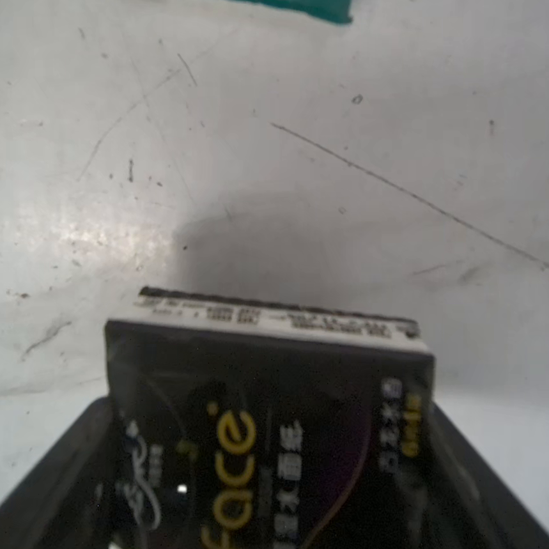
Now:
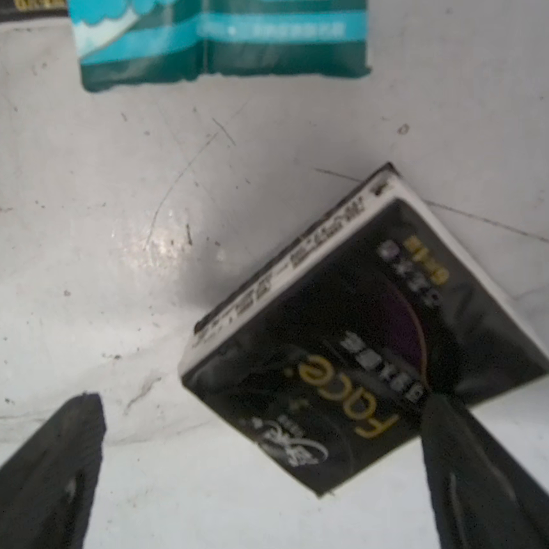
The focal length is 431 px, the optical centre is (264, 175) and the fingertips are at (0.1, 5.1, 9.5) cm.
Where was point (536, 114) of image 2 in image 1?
[468, 107]
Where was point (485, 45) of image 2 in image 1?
[438, 36]
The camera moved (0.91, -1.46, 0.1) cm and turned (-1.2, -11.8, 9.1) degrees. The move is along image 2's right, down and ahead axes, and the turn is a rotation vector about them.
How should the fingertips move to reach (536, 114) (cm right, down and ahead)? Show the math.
Same point in image 1: (468, 107)
Lens distortion: small
Corrected for the turn = (468, 107) rotated by (1.2, 11.8, -9.1) degrees = (574, 45)
Parallax in y = 45 - 114 = -69 px
Pixels from centre = 45 - 175 = -130 px
Depth = (focal length · move down - pixels from centre · move ahead) / parallax = (431 · (-1.46) - (-130) · 0.1) / (-69) = (-629.26 - (-13)) / (-69) = -616.26 / (-69) = 8.9 cm
Right of the camera = (x - centre x) · depth / focal length = (536 - 264) · 8.9 / 431 = 5.6 cm
Down from the camera = (y - centre y) · depth / focal length = (114 - 175) · 8.9 / 431 = -1.3 cm
From the fingertips = (right, down, depth) - fingertips = (5.6, -1.3, 8.9) - (0.1, 5.1, 9.5) = (5.5, -6.4, -0.6) cm
Would closing now pinch that exact spot? no
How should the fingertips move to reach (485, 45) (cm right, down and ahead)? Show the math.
Same point in image 1: (438, 36)
Lens distortion: small
Corrected for the turn = (438, 36) rotated by (1.2, 11.8, -9.1) degrees = (525, -26)
Parallax in y = -26 - 45 = -71 px
Pixels from centre = -26 - 175 = -201 px
Depth = (focal length · move down - pixels from centre · move ahead) / parallax = (431 · (-1.46) - (-201) · 0.1) / (-71) = (-629.26 - (-20.1)) / (-71) = -609.16 / (-71) = 8.6 cm
Right of the camera ≈ 4.4 cm
Down from the camera ≈ -2.4 cm
From the fingertips = (right, down, depth) - fingertips = (4.4, -2.4, 8.6) - (0.1, 5.1, 9.5) = (4.3, -7.5, -0.9) cm
Would closing now pinch that exact spot? no
